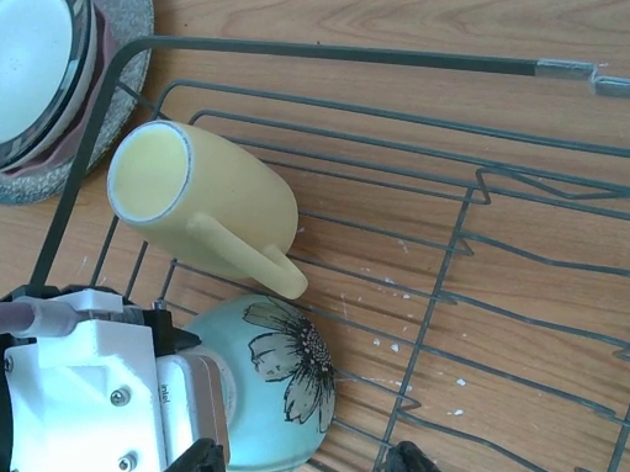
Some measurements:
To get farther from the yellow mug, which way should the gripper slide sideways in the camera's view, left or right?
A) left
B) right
B)
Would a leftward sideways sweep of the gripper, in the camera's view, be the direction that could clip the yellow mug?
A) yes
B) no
A)
